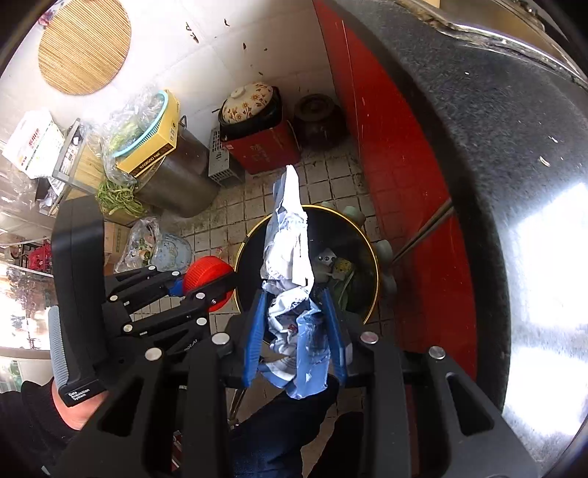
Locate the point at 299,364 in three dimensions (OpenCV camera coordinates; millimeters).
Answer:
(2, 60, 98)

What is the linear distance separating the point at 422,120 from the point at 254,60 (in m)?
0.868

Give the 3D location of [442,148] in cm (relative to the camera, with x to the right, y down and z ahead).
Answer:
(7.6, -4.8, 9.1)

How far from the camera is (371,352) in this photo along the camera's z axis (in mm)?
66

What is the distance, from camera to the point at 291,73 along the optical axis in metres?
0.738

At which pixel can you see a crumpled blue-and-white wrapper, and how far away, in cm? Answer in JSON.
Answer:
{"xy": [290, 257], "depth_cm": 12.4}

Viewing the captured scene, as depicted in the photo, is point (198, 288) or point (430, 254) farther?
point (430, 254)

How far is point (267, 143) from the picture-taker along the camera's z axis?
81.3cm

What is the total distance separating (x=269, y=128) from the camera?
2.422 feet

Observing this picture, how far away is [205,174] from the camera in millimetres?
949

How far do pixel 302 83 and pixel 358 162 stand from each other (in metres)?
0.426

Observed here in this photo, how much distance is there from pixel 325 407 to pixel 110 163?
42.11 inches

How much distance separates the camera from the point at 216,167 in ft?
3.021

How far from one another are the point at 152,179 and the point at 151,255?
31.3 centimetres

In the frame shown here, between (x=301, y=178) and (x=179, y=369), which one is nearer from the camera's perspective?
(x=179, y=369)

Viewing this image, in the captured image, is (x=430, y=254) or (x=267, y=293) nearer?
(x=267, y=293)

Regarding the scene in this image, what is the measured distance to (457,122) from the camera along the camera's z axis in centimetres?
7.6

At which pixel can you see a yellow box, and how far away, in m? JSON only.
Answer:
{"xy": [154, 147], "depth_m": 0.631}

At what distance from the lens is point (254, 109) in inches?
27.55
